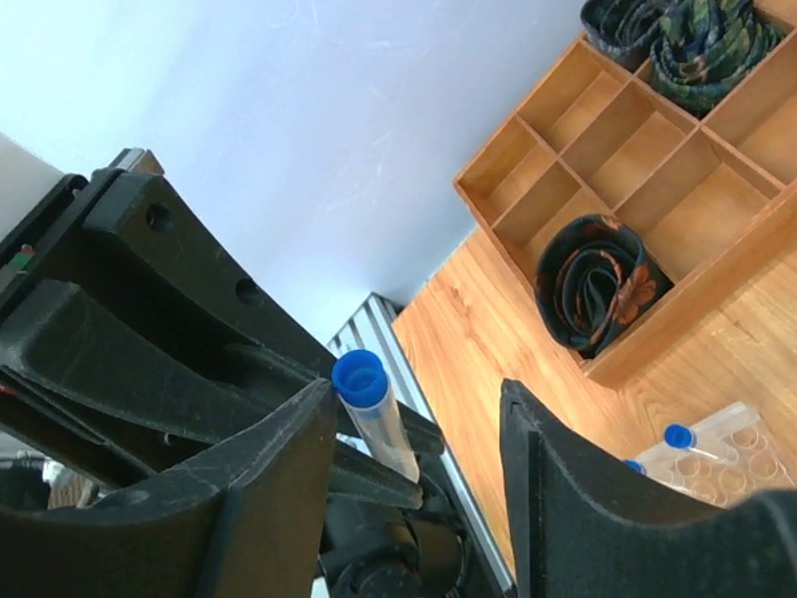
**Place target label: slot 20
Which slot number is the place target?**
The place target is slot 20.

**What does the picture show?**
A robot workspace with black grippers, a blue-capped tube, and a wooden compartment box on a wood-grain table.

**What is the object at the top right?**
It is a wooden box divided into compartments, with rolled patterned fabric in some of them.

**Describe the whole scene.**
Black gripper parts fill the left and bottom of the view, with a clear blue-capped tube near the left. On a wood-grain table sits a divided wooden box holding rolled patterned fabrics, and a clear rack with blue-capped tubes is at the lower right. A pale, plain surface fills the upper left background.

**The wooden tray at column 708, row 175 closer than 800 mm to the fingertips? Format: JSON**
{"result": true}

